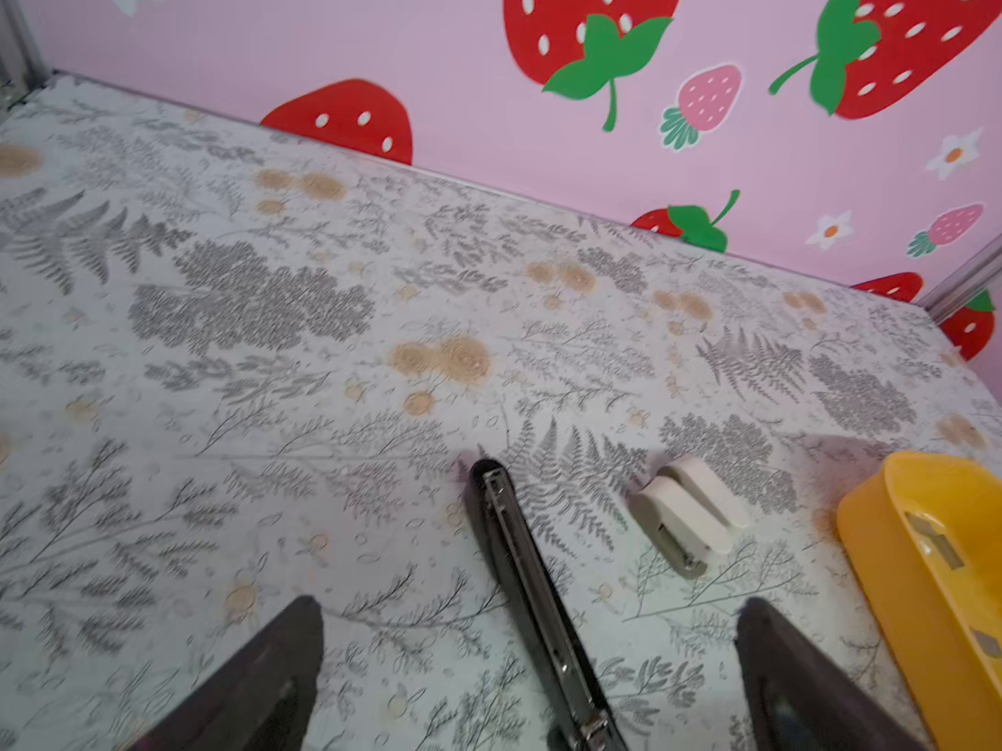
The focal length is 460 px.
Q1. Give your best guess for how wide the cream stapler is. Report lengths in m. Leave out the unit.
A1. 0.064

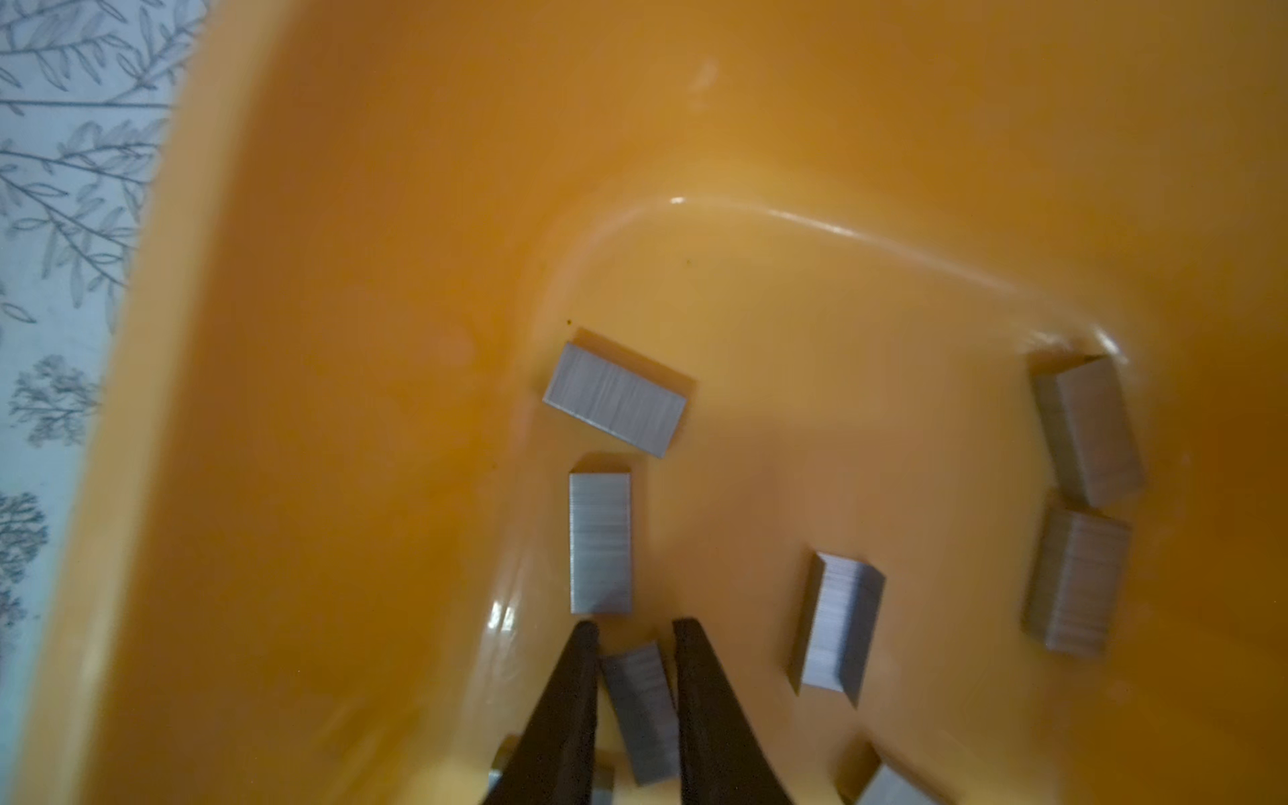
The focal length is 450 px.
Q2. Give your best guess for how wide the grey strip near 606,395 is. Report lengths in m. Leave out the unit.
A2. 0.012

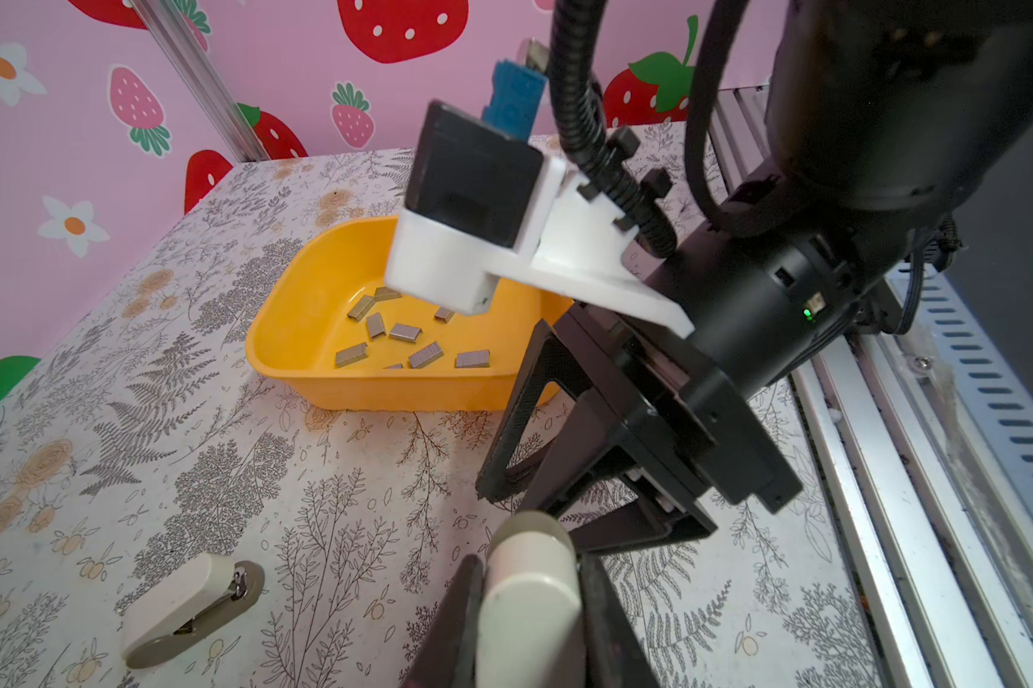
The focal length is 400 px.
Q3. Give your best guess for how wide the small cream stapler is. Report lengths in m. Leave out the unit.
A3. 0.044

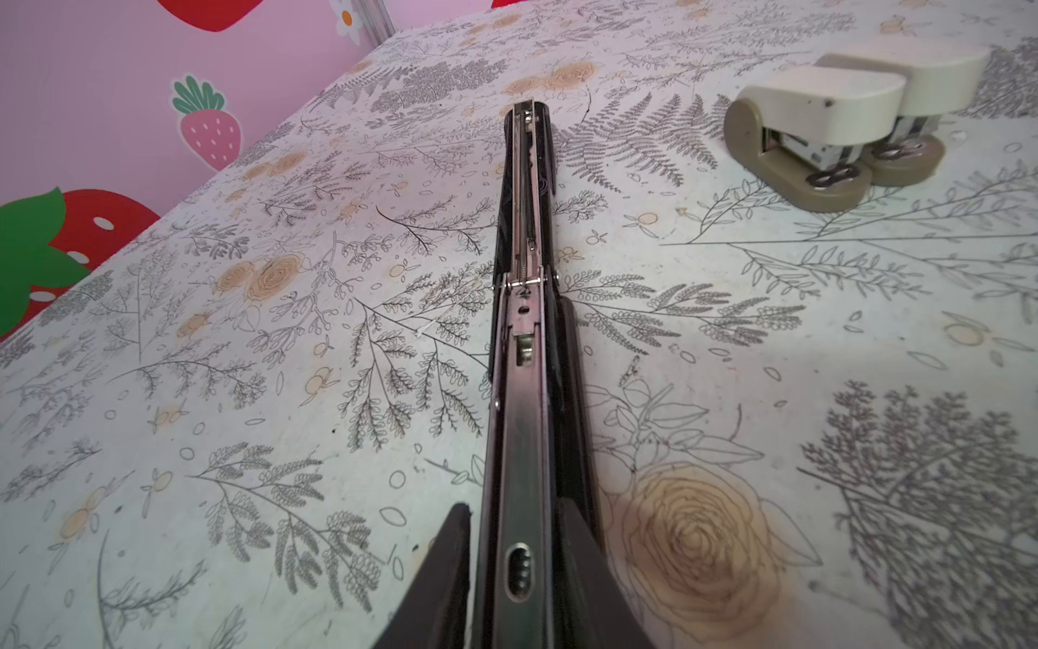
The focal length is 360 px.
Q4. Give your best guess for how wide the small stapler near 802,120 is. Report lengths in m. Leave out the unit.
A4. 0.061

